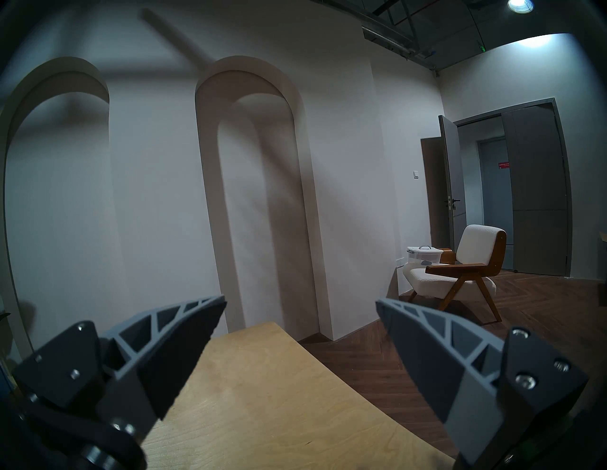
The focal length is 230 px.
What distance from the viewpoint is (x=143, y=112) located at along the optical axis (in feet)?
3.785

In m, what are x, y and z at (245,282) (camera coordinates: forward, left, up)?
(1.668, 0.396, -0.339)

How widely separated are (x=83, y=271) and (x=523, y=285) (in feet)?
12.905

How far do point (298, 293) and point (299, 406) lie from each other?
155.6 cm

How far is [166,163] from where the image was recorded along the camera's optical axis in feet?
4.041

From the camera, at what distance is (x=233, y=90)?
1598mm

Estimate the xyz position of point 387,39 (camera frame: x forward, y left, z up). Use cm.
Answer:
(238.0, -104.2, 236.1)

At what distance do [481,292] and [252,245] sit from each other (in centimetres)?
181.7

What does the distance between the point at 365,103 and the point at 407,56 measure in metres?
1.597

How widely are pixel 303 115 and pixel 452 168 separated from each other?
2096 mm

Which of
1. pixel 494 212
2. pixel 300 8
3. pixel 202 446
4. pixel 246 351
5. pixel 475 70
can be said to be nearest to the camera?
pixel 202 446

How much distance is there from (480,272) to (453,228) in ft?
4.104

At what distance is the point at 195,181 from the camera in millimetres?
1313

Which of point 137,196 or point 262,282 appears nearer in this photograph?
point 137,196

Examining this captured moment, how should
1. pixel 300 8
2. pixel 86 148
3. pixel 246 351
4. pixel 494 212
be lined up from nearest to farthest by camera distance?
pixel 246 351
pixel 86 148
pixel 300 8
pixel 494 212

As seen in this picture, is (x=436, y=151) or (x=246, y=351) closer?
(x=246, y=351)

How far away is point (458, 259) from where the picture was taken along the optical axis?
2048mm

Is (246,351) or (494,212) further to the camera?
(494,212)

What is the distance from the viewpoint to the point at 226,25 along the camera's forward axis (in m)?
1.362

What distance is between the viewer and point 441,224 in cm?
298.6

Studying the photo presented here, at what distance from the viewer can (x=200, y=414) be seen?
0.340 m

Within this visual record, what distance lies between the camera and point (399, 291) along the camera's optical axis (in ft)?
7.931

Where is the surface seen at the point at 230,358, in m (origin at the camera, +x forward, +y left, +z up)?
(0.502, 0.158, -0.279)
